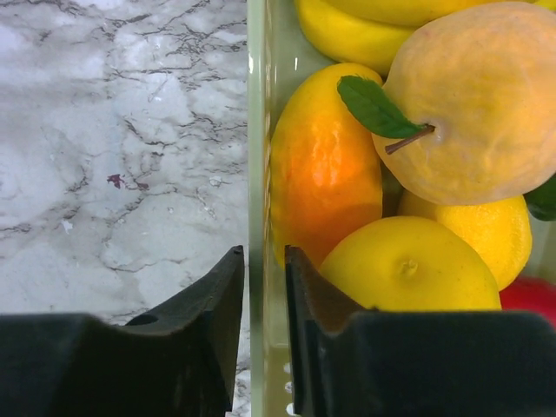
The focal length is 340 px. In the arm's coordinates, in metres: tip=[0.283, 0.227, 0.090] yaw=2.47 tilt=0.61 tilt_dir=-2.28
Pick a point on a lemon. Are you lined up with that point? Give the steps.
Lemon: pixel (402, 262)
Going straight down, the gripper lands at: (267, 255)
Offset right in the image ~ 0.049 m
Offset up in the image ~ 0.007 m (measured in the arm's xy plane; from this camera angle, the point appears below the landing spot)
Image right, in the arm's axes = (cos(yaw), sin(yaw)) = (cos(2.47), sin(2.47)) = (-0.783, 0.622)
Image up, in the arm's axes = (-sin(yaw), cos(yaw)) = (-0.622, -0.783)
Move = offset right * image right + offset up * image up = 0.049 * (-0.783, 0.622) + 0.007 * (-0.622, -0.783) = (-0.043, 0.025) m
Goal = tip + move = (0.283, 0.227) + (-0.043, 0.025) = (0.240, 0.252) m
Distance to move = sqrt((-0.043)**2 + 0.025**2) = 0.050 m
Lined up (within 0.02 m)? 0.050 >= 0.02, so no
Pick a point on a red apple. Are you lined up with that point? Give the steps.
Red apple: pixel (532, 294)
Going straight down, the gripper lands at: (267, 255)
Offset right in the image ~ 0.147 m
Offset up in the image ~ -0.039 m
Image right, in the arm's axes = (cos(yaw), sin(yaw)) = (cos(2.47), sin(2.47)) = (-0.783, 0.622)
Image up, in the arm's axes = (-sin(yaw), cos(yaw)) = (-0.622, -0.783)
Move = offset right * image right + offset up * image up = 0.147 * (-0.783, 0.622) + (-0.039) * (-0.622, -0.783) = (-0.091, 0.122) m
Goal = tip + move = (0.283, 0.227) + (-0.091, 0.122) = (0.192, 0.349) m
Distance to move = sqrt((-0.091)**2 + 0.122**2) = 0.152 m
Lined up (within 0.02 m)? 0.152 >= 0.02, so no
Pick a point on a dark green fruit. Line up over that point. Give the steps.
Dark green fruit: pixel (541, 199)
Going straight down, the gripper lands at: (267, 255)
Offset right in the image ~ 0.143 m
Offset up in the image ~ 0.016 m
Image right, in the arm's axes = (cos(yaw), sin(yaw)) = (cos(2.47), sin(2.47)) = (-0.783, 0.622)
Image up, in the arm's axes = (-sin(yaw), cos(yaw)) = (-0.622, -0.783)
Move = offset right * image right + offset up * image up = 0.143 * (-0.783, 0.622) + 0.016 * (-0.622, -0.783) = (-0.122, 0.076) m
Goal = tip + move = (0.283, 0.227) + (-0.122, 0.076) = (0.161, 0.303) m
Distance to move = sqrt((-0.122)**2 + 0.076**2) = 0.144 m
Lined up already (within 0.02 m)? 0.144 >= 0.02, so no
